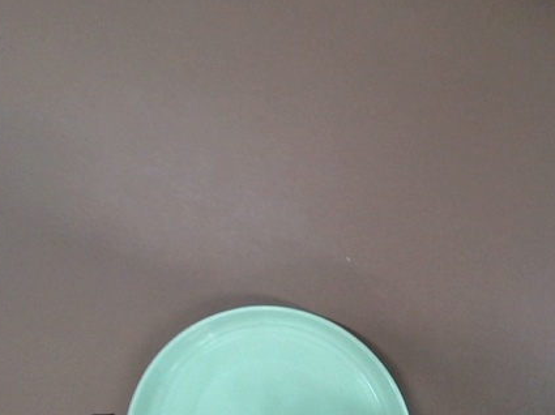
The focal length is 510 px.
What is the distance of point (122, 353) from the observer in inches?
14.90

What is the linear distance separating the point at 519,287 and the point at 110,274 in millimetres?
300

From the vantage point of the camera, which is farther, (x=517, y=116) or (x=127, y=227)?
(x=127, y=227)

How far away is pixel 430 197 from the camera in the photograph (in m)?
0.362

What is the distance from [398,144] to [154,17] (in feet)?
0.698

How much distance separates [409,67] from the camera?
37.7cm

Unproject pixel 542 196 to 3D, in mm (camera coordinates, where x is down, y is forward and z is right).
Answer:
(-8, 351, 188)

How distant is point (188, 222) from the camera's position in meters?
0.384

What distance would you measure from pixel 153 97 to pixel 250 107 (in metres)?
0.076

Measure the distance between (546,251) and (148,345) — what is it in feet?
0.975

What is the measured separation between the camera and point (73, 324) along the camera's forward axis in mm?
387

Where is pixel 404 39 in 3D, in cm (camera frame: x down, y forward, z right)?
(-12.3, 38.0, 9.4)

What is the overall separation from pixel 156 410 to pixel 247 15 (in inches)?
11.88

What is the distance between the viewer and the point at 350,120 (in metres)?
0.378

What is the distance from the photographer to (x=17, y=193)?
1.334ft

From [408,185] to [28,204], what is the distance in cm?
29.2

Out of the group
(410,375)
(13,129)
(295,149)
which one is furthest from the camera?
(13,129)

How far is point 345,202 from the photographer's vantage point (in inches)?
14.57

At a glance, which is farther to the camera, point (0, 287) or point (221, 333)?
point (0, 287)

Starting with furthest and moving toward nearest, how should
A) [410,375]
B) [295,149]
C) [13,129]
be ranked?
[13,129]
[295,149]
[410,375]

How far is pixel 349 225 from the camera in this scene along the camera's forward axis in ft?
1.206

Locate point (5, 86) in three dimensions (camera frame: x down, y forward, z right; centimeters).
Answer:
(-9.5, 42.0, -21.6)

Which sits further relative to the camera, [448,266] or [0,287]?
[0,287]
